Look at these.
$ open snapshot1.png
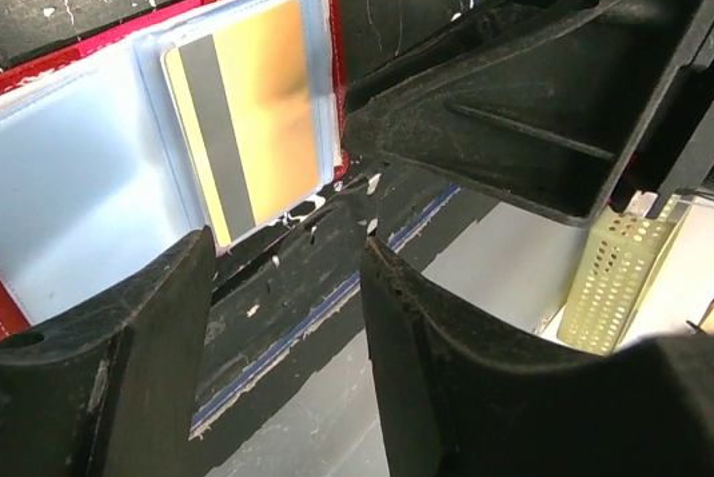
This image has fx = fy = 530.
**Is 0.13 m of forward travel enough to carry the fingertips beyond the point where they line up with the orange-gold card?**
yes

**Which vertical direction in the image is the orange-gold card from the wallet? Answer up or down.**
up

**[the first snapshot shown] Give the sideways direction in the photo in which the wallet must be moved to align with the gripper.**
right

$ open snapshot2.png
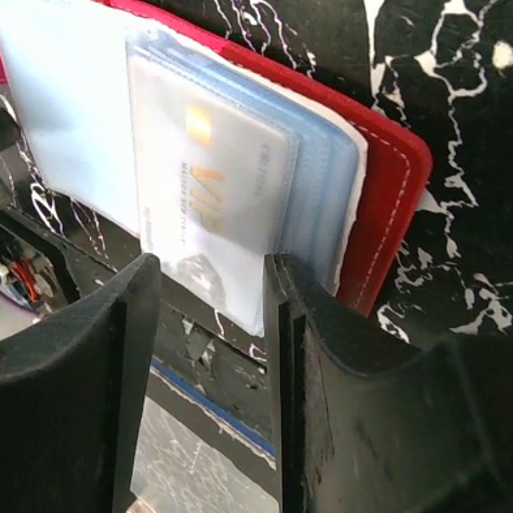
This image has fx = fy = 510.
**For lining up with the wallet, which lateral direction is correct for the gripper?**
right

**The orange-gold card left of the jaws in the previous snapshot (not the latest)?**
yes

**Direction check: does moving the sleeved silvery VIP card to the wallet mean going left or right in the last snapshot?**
right

